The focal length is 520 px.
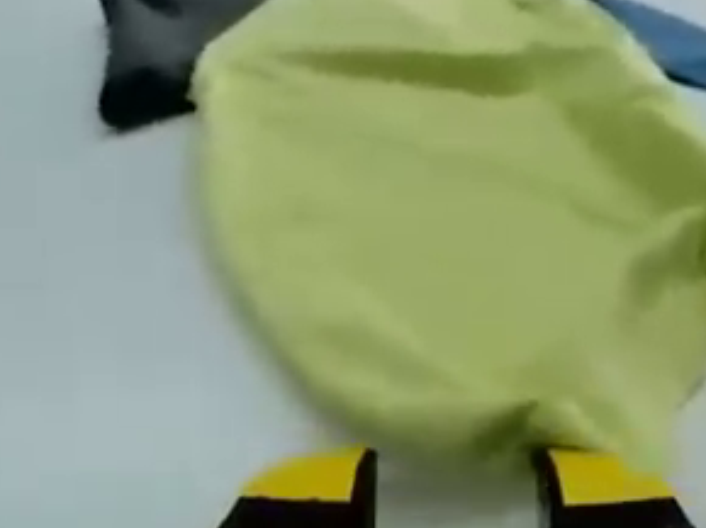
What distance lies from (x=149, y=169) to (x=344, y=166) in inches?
3.46

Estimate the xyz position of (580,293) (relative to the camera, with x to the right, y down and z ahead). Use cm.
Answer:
(8.0, 1.1, 17.1)

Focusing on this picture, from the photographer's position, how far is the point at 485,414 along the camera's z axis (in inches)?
5.34

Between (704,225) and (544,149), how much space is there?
81mm

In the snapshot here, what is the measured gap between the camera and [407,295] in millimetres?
174

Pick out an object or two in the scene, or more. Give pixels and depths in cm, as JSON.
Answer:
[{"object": "yellow garment", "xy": [478, 208], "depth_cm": 20.1}]

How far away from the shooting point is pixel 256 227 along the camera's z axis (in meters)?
0.191

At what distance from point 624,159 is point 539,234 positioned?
62 millimetres

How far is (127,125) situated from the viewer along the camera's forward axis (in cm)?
23.4

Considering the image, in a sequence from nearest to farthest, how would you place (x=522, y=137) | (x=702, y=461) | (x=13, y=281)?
(x=702, y=461) → (x=13, y=281) → (x=522, y=137)

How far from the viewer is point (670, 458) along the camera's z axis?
135 millimetres

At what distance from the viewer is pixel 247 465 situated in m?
0.141

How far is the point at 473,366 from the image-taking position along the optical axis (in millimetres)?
154

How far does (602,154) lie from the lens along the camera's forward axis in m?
0.213

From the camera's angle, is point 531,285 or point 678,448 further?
point 531,285

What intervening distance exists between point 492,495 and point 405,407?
37mm

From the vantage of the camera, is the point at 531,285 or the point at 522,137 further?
the point at 522,137

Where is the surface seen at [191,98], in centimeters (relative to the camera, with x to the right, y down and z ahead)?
(-8.3, -8.0, 23.9)
